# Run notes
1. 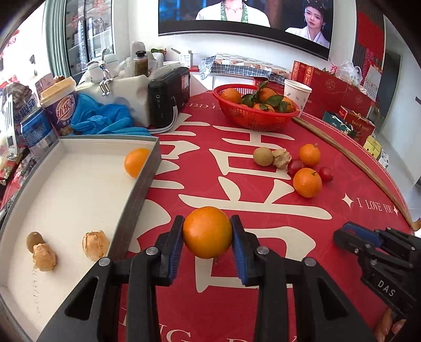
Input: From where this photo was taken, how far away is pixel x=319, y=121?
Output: 35.5 cm.
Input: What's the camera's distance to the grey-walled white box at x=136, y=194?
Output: 14.2 cm.
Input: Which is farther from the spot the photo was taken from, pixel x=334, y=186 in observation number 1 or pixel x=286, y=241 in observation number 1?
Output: Pixel x=334, y=186 in observation number 1.
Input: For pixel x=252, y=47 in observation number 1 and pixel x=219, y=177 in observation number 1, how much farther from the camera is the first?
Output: 105.4 cm.
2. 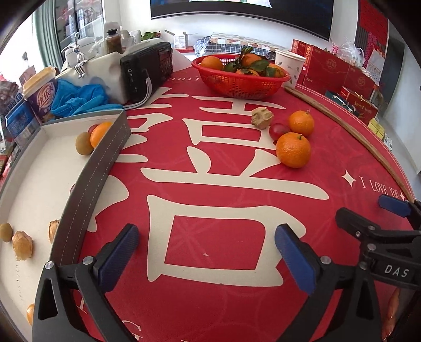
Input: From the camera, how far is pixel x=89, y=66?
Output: 15.9 cm.
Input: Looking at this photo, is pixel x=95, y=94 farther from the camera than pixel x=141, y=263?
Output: Yes.
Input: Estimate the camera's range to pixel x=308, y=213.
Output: 12.1 cm.
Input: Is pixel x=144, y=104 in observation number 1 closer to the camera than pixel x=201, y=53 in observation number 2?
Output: Yes.
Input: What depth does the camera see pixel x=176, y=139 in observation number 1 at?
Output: 24.6 cm.
